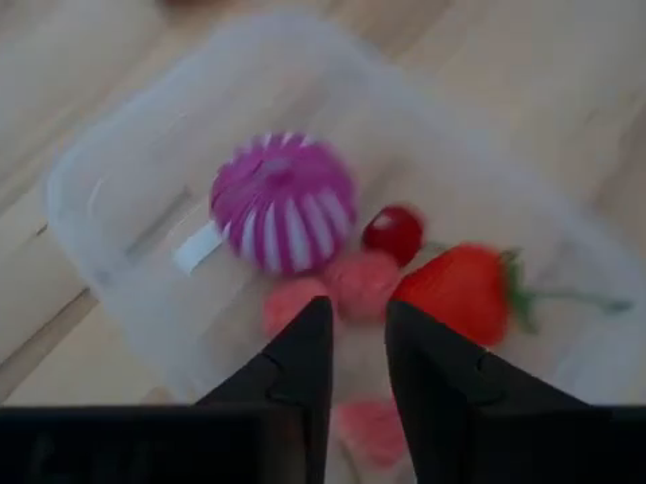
Operator: If a slot were cut just big enough for the cherry located at 393,233 to pass through lying flat, could the purple striped ball also pass through it?
Robot: No.
Operator: The cherry located at 393,233 is bigger than the purple striped ball in real life: false or true?
Robot: False.
Operator: To shove the strawberry located at 463,292 toward the middle of the image, which side of it do you press on, right or left?
Robot: Right.
Operator: Which half of the photo, right or left, would you crop off to get rid of the strawberry located at 463,292?
Robot: Right.
Operator: Suppose the picture is spun 180°: on which side of the cherry located at 393,233 does the purple striped ball land, left or right?
Robot: Right.
Operator: After rotating the image a quarter turn to the left, would the cherry located at 393,233 sit below or above the purple striped ball?
Robot: Above.
